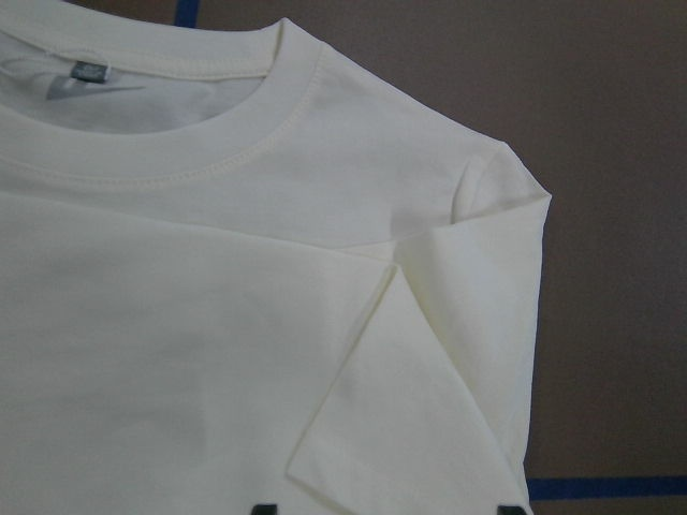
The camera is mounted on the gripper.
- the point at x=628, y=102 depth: 0.340 m
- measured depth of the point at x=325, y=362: 0.221 m
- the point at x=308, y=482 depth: 0.203 m
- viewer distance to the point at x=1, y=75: 0.207 m
